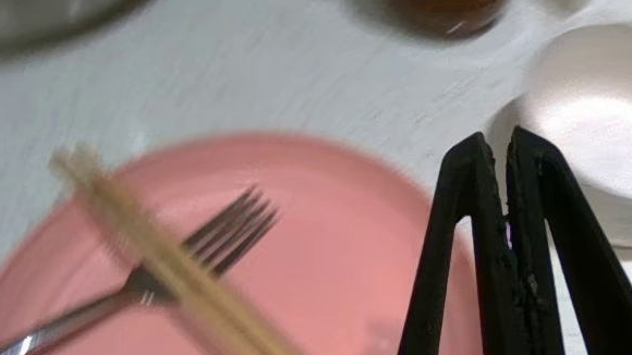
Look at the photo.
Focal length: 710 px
Query: what depth is the spot at (43, 283) at
In centimetres, please. No need to be exact.
Result: around 31 centimeters
Query: Depth check: is the spot at (349, 103) in front of the spot at (363, 335) from the camera's point of view? Yes or no?
Result: no
Query: How far does the camera sit from the spot at (57, 122) (centimetres)? No need to be exact.
Result: around 39 centimeters
Query: Where along the depth axis is the spot at (333, 212), counting from the camera (centimetres)? No need to be exact.
Result: around 33 centimeters
Query: Need depth of the spot at (279, 224) from the camera. In centimetres, please. No need to be exact.
Result: around 33 centimeters
Query: How far from the camera would you say the spot at (498, 120) is (centimetres)? No need to be exact.
Result: around 37 centimeters
Query: Roughly how far is the spot at (363, 335) from the spot at (498, 120) in the actual scene (centimetres)? No need to be exact.
Result: around 15 centimeters
